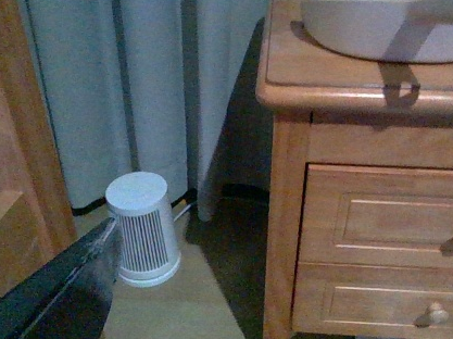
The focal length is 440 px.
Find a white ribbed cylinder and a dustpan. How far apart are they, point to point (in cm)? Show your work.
White ribbed cylinder: at (143, 227), depth ≈ 77.5 cm
Dustpan: at (397, 26), depth ≈ 42.8 cm
Difference in the image plane ≈ 43.0 cm
Depth difference = 77.5 − 42.8 = 34.7 cm
Total distance = √(difference in the image plane² + depth difference²) = √(43.0² + 34.7²) = 55.3 cm
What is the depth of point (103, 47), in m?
0.826
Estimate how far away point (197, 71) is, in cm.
83.4
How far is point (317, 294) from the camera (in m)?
0.575
